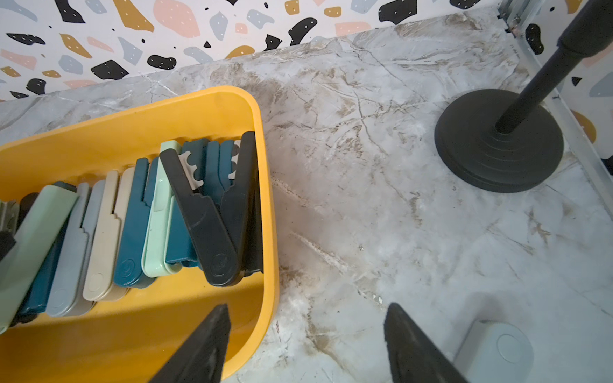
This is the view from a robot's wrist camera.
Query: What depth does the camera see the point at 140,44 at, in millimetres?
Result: The camera is 377 millimetres from the point at 140,44.
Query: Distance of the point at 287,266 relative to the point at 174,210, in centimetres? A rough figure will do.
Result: That's roughly 13 centimetres.
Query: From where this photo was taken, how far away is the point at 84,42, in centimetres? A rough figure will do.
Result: 37 centimetres or so.
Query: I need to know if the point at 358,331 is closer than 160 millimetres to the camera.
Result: no
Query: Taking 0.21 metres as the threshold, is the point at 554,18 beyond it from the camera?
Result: yes
